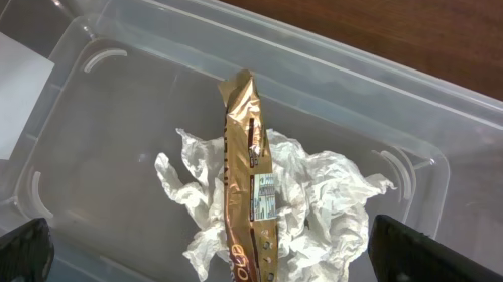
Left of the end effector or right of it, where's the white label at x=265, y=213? Right
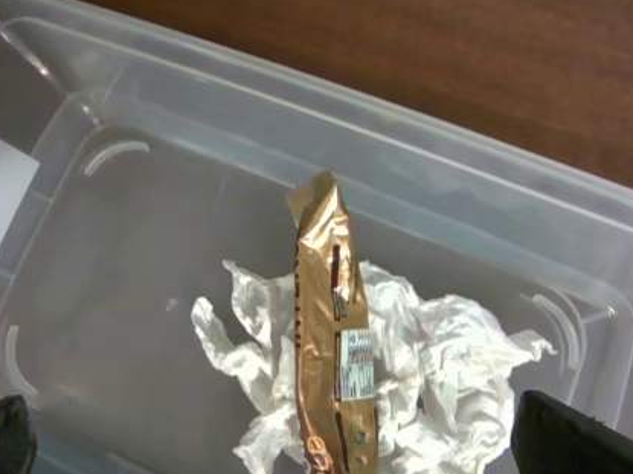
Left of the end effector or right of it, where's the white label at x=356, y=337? Right
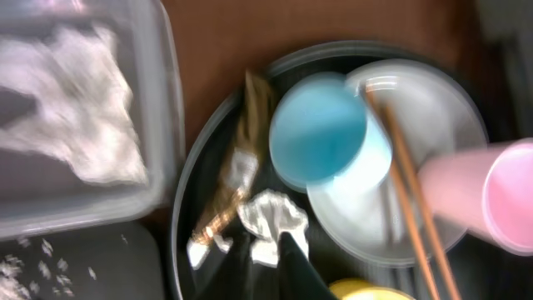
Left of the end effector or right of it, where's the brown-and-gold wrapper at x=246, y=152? Left
